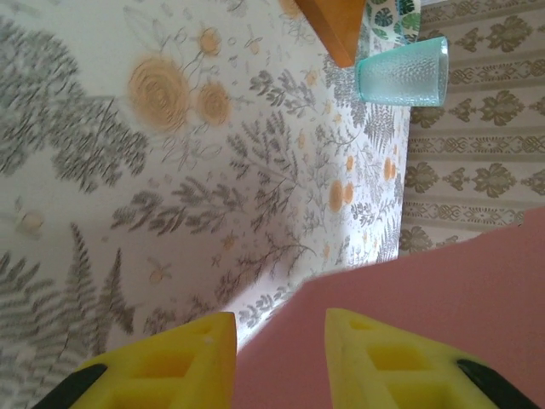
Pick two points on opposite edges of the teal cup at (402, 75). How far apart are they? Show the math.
Actual size ≈ 6.6 cm
Endpoints: (402, 47), (402, 105)
Size in the image = 105 - 47 = 58 px
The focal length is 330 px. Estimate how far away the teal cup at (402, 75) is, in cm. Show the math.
Distance from the camera = focal length · actual size / size in the image = 330 · 6.6 / 58 = 37.6 cm
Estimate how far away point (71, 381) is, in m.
0.060
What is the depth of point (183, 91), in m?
0.199
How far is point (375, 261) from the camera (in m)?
0.568
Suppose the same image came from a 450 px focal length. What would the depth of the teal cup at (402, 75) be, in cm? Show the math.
Distance from the camera = focal length · actual size / size in the image = 450 · 6.6 / 58 = 51.2 cm
